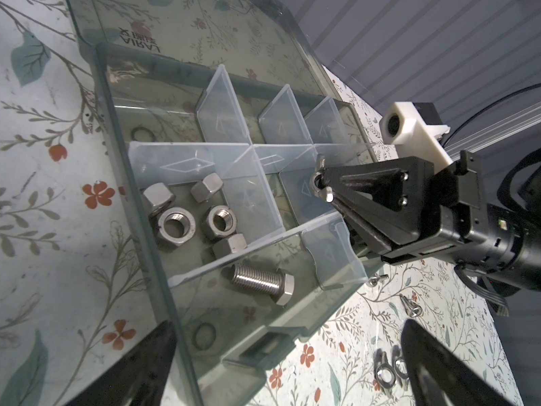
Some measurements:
the surface at <205, 82> distance from the single silver bolt at <261, 283> = 15.2 centimeters
shallower of the surface at <57, 32> and the surface at <411, 365> = the surface at <411, 365>
more distant of the surface at <42, 306> / the surface at <205, 82> = the surface at <205, 82>
the single silver bolt at <261, 283> distance from viewpoint = 17.5 centimeters
more distant of the surface at <440, 79> / the surface at <436, 302> = the surface at <440, 79>
the surface at <192, 110> distance to camera = 20.7 centimeters
